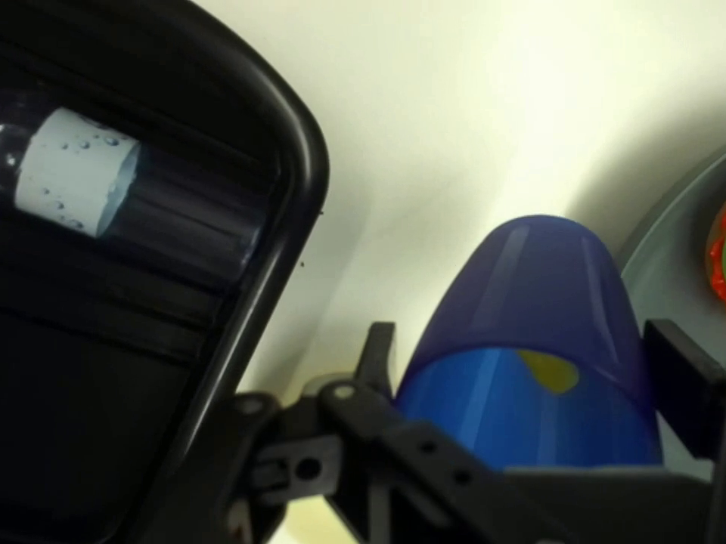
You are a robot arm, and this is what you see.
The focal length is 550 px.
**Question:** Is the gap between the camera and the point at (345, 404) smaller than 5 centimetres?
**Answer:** Nope

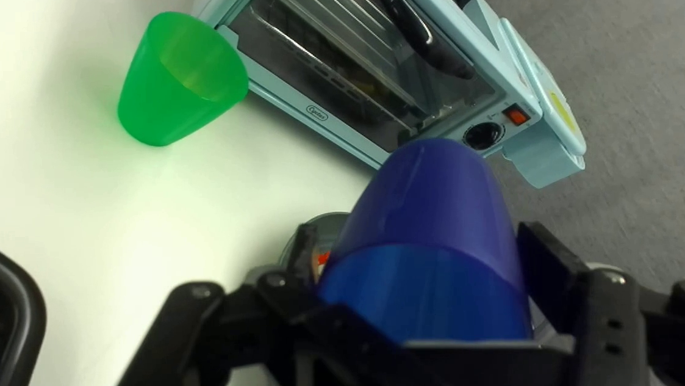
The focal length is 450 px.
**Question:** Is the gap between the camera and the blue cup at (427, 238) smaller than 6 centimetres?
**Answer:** Nope

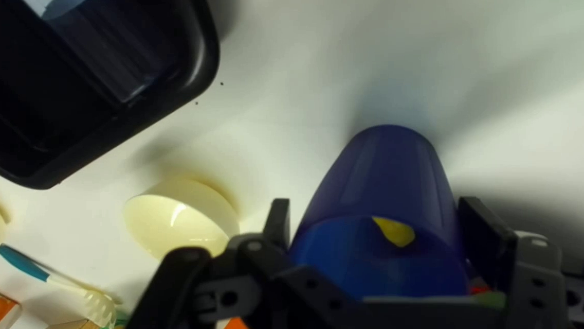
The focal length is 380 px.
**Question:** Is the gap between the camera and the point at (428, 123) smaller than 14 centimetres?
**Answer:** Nope

